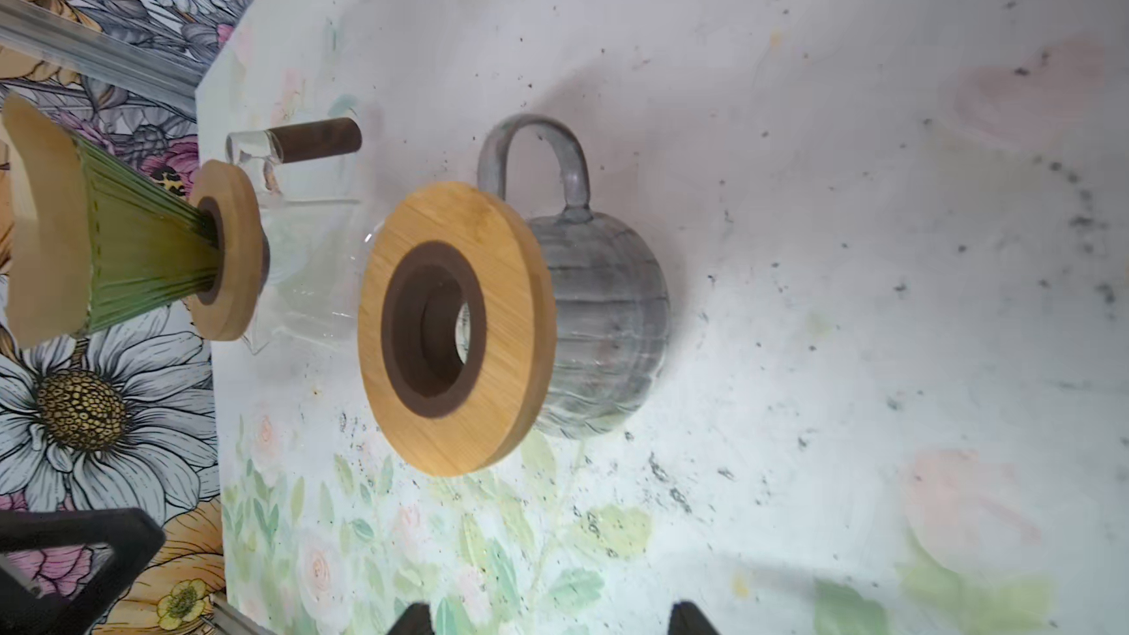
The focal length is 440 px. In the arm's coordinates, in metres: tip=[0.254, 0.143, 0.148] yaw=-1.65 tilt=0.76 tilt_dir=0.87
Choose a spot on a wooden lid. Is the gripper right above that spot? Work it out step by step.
Wooden lid: at (455, 253)
Where the gripper would land: (727, 478)
Error right in the image: about -0.062 m
Error up in the image: about 0.086 m
Image right, in the arm's axes = (cos(yaw), sin(yaw)) = (cos(-1.65), sin(-1.65)) = (-0.079, -0.997)
Image up, in the arm's axes = (-sin(yaw), cos(yaw)) = (0.997, -0.079)
Move = error right * image right + error up * image up = -0.062 * (-0.079, -0.997) + 0.086 * (0.997, -0.079) = (0.091, 0.055) m
Goal = tip + move = (0.254, 0.143) + (0.091, 0.055) = (0.345, 0.198) m
Distance to move = sqrt(0.091^2 + 0.055^2) = 0.106 m
Lined up (within 0.02 m)? 0.106 >= 0.02, so no
